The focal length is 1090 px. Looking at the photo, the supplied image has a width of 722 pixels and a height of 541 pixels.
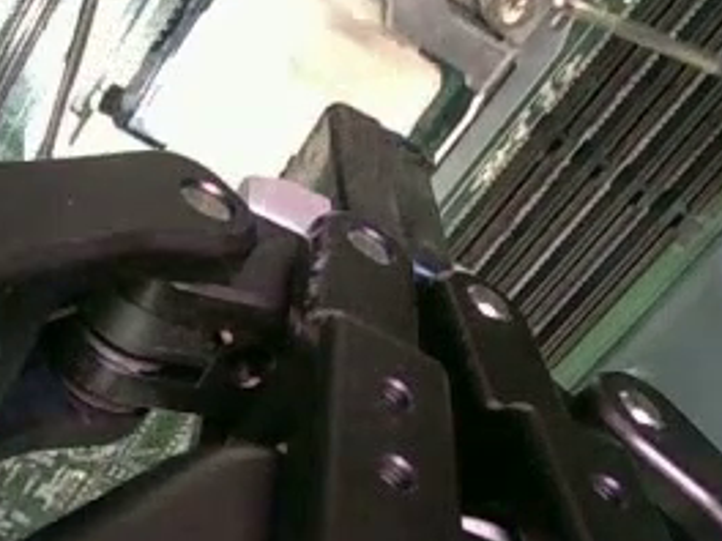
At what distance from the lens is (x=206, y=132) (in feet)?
0.652

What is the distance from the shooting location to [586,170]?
8.47 inches

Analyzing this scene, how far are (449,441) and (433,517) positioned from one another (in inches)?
0.46

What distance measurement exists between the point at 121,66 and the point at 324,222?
0.085m

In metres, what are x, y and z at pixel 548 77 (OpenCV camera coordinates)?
(0.035, -0.036, 0.205)

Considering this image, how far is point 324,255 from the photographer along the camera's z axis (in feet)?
0.383

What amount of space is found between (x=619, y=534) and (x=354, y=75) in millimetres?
120

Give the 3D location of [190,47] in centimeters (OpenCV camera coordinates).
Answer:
(-3.1, -4.0, 19.0)

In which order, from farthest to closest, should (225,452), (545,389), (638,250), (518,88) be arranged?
1. (638,250)
2. (518,88)
3. (545,389)
4. (225,452)

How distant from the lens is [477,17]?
19.4 cm

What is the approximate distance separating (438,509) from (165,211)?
0.138ft

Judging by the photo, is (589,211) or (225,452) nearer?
(225,452)

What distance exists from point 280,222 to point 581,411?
0.041 meters

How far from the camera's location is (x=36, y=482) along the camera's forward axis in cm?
25.1

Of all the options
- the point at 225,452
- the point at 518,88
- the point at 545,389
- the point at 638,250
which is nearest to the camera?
the point at 225,452

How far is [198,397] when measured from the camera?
112mm

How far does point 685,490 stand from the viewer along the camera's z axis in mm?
113

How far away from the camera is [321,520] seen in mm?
75

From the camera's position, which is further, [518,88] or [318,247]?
[518,88]

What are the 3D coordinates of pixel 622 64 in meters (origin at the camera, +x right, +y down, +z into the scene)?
(0.048, -0.039, 0.204)

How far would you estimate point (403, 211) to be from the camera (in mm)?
142

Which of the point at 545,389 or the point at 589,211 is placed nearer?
the point at 545,389
